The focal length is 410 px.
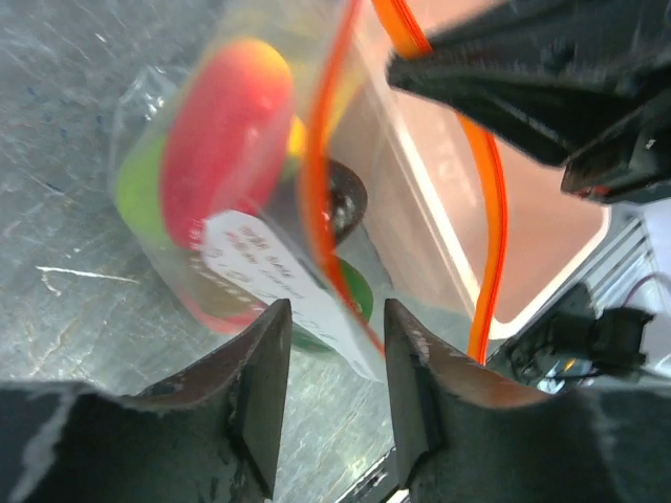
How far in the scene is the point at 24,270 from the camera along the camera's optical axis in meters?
0.296

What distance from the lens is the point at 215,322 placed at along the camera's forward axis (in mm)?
361

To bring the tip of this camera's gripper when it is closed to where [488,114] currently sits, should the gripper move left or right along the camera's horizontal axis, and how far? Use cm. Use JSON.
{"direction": "right", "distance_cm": 5.8}

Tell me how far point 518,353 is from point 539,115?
1.569ft

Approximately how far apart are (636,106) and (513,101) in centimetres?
4.3

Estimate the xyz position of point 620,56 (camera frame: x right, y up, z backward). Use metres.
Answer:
(0.064, 0.045, -0.093)

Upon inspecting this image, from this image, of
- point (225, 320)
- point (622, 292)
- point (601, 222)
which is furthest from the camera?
point (622, 292)

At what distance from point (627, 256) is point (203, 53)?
725 millimetres

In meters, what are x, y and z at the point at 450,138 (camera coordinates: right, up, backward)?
(0.133, 0.137, -0.501)

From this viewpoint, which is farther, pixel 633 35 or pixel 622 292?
pixel 622 292

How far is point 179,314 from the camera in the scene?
34.8 cm

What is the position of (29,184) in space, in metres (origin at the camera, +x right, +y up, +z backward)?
(-0.230, 0.049, -0.298)

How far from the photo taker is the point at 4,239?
291mm

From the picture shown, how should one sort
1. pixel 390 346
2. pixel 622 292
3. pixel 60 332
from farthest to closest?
pixel 622 292
pixel 60 332
pixel 390 346

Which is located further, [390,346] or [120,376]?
[120,376]

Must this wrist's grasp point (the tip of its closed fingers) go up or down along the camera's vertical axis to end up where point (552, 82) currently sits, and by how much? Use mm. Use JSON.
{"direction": "up", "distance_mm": 65}

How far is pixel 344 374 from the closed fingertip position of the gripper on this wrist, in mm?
297

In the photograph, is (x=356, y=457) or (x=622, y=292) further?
(x=622, y=292)

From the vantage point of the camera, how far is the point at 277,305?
13.3 centimetres

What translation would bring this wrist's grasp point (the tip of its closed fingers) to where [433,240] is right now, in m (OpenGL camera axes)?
(0.072, 0.027, -0.161)

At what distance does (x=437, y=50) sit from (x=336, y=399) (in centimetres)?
35.8

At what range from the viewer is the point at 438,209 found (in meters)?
0.301

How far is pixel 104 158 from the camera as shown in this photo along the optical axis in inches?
12.67

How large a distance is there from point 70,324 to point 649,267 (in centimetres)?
87.5

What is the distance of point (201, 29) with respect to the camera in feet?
1.181

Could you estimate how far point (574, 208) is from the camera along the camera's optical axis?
0.438 meters

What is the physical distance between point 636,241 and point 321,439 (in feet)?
2.146
